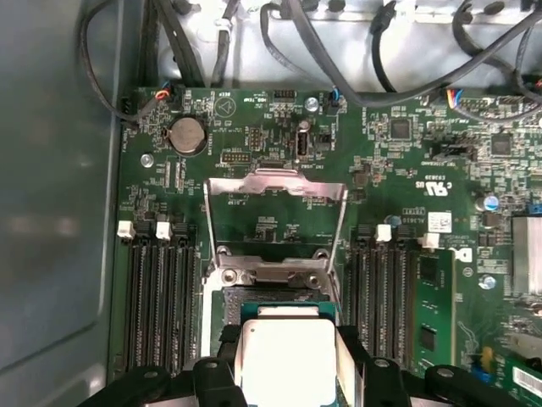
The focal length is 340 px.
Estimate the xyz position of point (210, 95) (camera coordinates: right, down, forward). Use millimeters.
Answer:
(-34, -66, 197)

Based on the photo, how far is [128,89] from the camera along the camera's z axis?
198 millimetres

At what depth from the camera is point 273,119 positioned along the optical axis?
0.20m

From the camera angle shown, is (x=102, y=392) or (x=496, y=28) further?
(x=496, y=28)

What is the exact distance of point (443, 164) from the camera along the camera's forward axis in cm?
19.2

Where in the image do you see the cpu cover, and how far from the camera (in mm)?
(276, 179), 189 mm

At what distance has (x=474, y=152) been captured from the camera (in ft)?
0.62

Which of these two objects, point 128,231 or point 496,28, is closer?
point 128,231

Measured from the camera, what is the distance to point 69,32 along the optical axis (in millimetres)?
149

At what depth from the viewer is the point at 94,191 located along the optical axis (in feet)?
0.57

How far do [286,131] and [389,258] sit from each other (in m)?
0.09

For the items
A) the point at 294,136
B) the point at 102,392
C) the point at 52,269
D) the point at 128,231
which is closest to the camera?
the point at 102,392

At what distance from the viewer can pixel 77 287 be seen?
16.1 cm

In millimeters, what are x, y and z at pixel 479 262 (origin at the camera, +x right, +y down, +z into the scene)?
(119, 31, 188)

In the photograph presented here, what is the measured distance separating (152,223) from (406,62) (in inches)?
7.21

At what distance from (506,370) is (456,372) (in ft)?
0.27

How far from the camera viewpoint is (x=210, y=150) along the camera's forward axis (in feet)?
0.64
